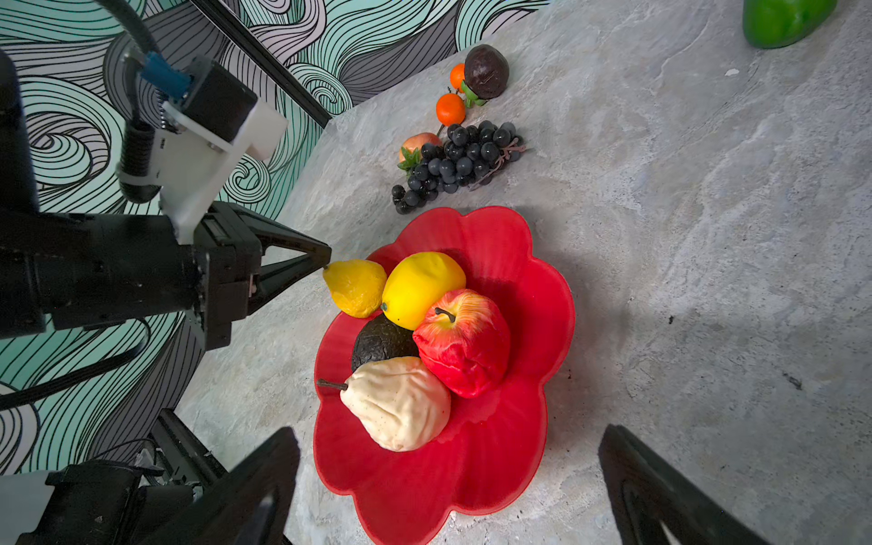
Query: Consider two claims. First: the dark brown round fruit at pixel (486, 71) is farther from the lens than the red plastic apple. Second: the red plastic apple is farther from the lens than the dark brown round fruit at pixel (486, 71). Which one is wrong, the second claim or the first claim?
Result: the second claim
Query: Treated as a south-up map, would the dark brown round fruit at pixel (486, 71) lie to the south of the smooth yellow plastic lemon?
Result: yes
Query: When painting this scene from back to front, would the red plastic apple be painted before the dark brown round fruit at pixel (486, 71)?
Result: no
